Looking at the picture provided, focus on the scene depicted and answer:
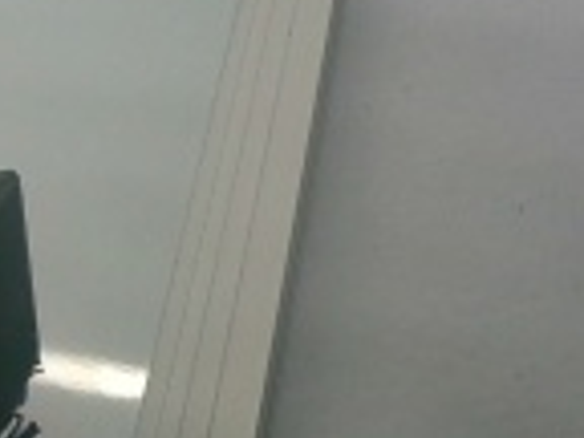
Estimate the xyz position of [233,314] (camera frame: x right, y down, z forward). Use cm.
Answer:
(-0.8, 1.4, 12.8)

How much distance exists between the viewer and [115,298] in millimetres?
143

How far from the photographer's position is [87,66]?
16.6 centimetres

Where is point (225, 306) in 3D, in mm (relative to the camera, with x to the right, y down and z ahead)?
(-10, 13, 129)

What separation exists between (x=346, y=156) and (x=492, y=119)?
0.088 ft

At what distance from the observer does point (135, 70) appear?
0.17 m

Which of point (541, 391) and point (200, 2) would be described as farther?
point (200, 2)

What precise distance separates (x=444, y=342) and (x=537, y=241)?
24 millimetres

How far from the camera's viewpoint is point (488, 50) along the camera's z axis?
0.536ft

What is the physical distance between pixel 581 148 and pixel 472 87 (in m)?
0.02

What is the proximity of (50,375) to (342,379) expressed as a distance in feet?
0.15

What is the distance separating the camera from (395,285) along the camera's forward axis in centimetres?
14.1

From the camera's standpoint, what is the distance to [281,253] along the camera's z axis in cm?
13.2

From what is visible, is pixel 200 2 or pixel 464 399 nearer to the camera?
pixel 464 399

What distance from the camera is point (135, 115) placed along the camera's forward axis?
0.16 metres

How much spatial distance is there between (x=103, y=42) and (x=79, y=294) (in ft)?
0.17

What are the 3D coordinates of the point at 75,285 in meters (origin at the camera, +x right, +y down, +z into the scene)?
(-0.035, 0.011, 0.144)

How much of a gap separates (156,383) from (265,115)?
0.156 feet

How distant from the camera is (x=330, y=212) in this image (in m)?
0.15

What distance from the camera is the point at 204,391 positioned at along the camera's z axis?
0.12 metres
